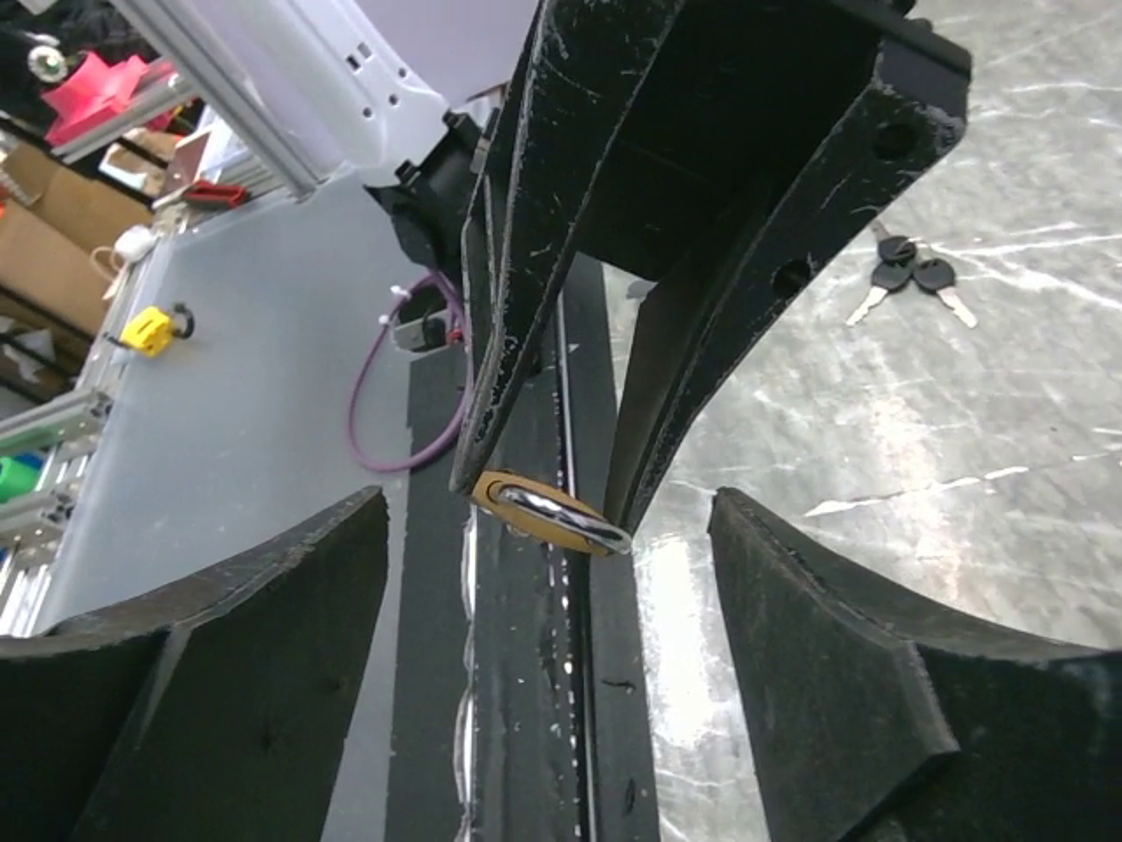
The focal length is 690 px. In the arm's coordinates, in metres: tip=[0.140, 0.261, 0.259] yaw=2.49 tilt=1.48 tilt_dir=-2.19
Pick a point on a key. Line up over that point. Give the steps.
Key: pixel (889, 279)
Spot straight below the gripper: (586, 541)
Error right in the image ≈ 0.121 m
Error up in the image ≈ 0.247 m
Image right, in the arm's axes = (cos(yaw), sin(yaw)) = (cos(2.49), sin(2.49)) = (-0.795, 0.606)
Image up, in the arm's axes = (-sin(yaw), cos(yaw)) = (-0.606, -0.795)
Move = error right × image right + error up × image up = 0.121 × (-0.795, 0.606) + 0.247 × (-0.606, -0.795) = (-0.246, -0.123) m
Goal = tip + move = (0.140, 0.261) + (-0.246, -0.123) = (-0.106, 0.138) m
Distance to move = √((-0.246)² + (-0.123)²) = 0.275 m
Lined up to begin with (within 0.02 m)? 0.275 ≥ 0.02, so no
